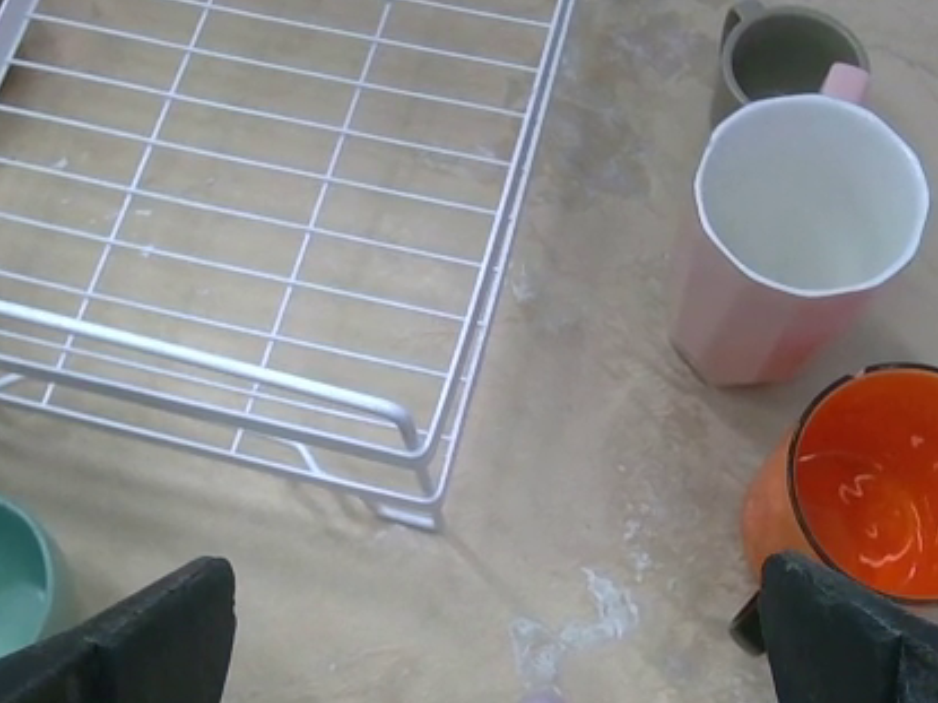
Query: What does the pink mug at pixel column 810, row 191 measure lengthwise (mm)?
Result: Around 113mm long.
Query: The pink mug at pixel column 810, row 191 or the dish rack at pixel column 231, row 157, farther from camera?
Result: Farther: the dish rack
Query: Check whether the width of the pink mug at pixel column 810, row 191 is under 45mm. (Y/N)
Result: N
